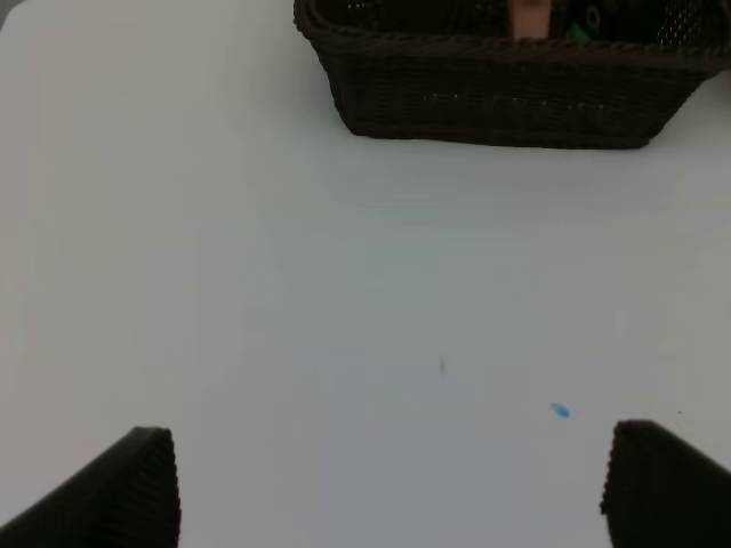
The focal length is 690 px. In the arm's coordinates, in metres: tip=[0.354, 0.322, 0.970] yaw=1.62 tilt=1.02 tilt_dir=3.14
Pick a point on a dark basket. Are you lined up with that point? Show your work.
Dark basket: at (501, 96)
Spot straight below the gripper: below the image
Offset right in the image ≈ 0.107 m
Offset up in the image ≈ 0.334 m
Image right, in the arm's axes = (cos(yaw), sin(yaw)) = (cos(1.62), sin(1.62)) = (-0.049, 0.999)
Image up, in the arm's axes = (-sin(yaw), cos(yaw)) = (-0.999, -0.049)
Move = offset right * image right + offset up * image up = 0.107 * (-0.049, 0.999) + 0.334 * (-0.999, -0.049) = (-0.339, 0.091) m
Target = tip + move = (0.354, 0.322) + (-0.339, 0.091) = (0.015, 0.413) m
Distance to move = sqrt((-0.339)^2 + 0.091^2) = 0.351 m
Lined up (within 0.02 m)? 0.351 >= 0.02, so no
